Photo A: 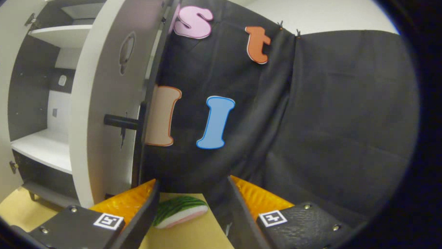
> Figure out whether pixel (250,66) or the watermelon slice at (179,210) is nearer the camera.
Measured from the camera, the closer of the watermelon slice at (179,210) and pixel (250,66) is the watermelon slice at (179,210).
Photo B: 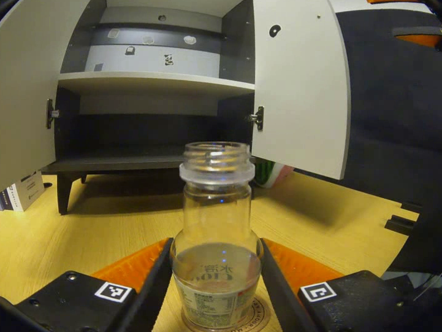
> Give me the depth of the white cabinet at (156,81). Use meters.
In camera coordinates, the white cabinet at (156,81) has a depth of 0.355 m.
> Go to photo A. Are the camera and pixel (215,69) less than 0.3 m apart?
no
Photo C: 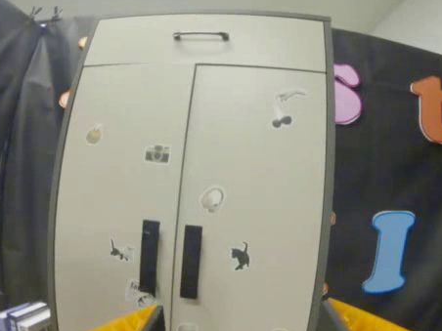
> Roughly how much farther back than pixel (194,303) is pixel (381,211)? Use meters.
The range offset of pixel (381,211) beyond pixel (194,303) is 0.359 m.
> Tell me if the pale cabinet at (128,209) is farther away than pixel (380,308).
no
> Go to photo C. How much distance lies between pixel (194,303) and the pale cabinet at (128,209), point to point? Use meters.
The straight-line distance between pixel (194,303) and the pale cabinet at (128,209) is 0.226 m.
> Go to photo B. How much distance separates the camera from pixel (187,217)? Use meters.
Seen from the camera, pixel (187,217) lies at a depth of 0.107 m.
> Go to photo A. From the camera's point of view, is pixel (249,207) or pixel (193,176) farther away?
Checking pixel (193,176) against pixel (249,207), the farther from the camera turns out to be pixel (193,176).
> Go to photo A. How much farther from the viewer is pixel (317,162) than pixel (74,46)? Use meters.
Along the optical axis, pixel (317,162) is offset behind pixel (74,46) by 0.385 m.
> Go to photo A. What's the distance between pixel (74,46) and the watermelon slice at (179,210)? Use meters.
The estimated distance from the watermelon slice at (179,210) to pixel (74,46) is 0.879 m.
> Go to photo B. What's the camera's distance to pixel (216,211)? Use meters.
As far as I can tell, pixel (216,211) is 0.099 m from the camera.
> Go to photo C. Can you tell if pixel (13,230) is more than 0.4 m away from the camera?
yes
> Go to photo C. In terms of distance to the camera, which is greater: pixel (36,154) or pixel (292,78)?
Between pixel (292,78) and pixel (36,154), the one that lies farther from the camera is pixel (36,154).
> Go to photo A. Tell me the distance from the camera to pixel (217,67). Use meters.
As far as I can tell, pixel (217,67) is 0.699 m from the camera.
